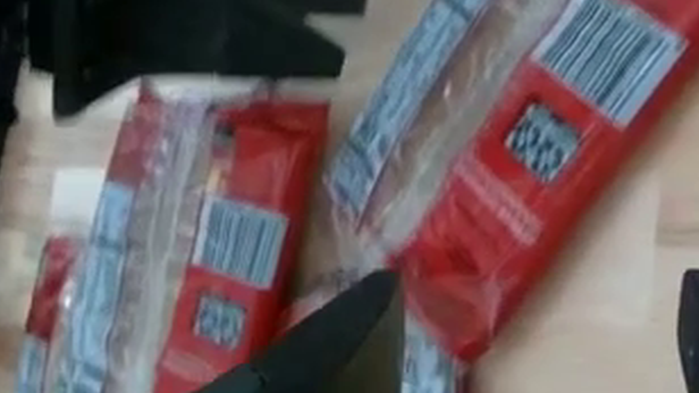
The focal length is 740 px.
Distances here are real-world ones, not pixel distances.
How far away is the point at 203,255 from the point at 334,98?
0.265 feet

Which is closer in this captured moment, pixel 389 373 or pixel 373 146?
pixel 389 373

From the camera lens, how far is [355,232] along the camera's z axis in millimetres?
261

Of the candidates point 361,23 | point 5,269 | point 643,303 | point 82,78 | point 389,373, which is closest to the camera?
point 389,373

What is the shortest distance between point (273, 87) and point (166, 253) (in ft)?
0.266

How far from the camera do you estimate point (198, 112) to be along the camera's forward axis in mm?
308

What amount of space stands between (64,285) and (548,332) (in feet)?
0.863

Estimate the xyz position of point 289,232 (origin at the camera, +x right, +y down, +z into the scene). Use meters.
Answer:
(-0.021, 0.014, 0.288)

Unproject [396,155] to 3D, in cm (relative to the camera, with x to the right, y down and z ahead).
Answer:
(1.6, -1.4, 24.8)

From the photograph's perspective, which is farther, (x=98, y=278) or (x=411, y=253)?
(x=98, y=278)

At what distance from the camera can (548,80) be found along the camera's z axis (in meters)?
0.207

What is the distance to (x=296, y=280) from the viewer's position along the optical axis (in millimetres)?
299

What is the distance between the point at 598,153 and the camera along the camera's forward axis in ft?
0.630

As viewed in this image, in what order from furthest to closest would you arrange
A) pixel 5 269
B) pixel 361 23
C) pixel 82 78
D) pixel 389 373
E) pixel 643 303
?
pixel 5 269 → pixel 361 23 → pixel 82 78 → pixel 643 303 → pixel 389 373

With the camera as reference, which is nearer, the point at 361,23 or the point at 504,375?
the point at 504,375

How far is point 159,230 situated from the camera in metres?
0.314

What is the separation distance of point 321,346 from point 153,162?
253 millimetres

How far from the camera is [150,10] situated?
0.717ft

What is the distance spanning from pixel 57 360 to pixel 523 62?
25.8 centimetres

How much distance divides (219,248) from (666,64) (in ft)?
0.604

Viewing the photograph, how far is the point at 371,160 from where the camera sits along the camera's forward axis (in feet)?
0.847

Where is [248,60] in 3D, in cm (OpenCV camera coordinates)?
(-2.9, -4.0, 22.5)

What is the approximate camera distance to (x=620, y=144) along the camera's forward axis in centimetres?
18.9
